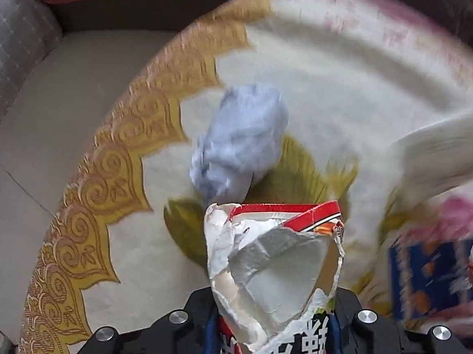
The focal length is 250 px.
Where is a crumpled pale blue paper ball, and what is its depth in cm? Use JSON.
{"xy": [241, 145], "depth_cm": 13.6}
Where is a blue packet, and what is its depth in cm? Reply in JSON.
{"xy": [426, 281], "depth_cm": 15.5}
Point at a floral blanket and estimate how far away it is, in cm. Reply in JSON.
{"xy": [361, 80], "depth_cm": 20.7}
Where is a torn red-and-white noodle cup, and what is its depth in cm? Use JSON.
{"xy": [274, 264], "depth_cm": 7.4}
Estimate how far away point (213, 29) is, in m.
0.22
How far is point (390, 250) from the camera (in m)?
0.17
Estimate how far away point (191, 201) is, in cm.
17.1
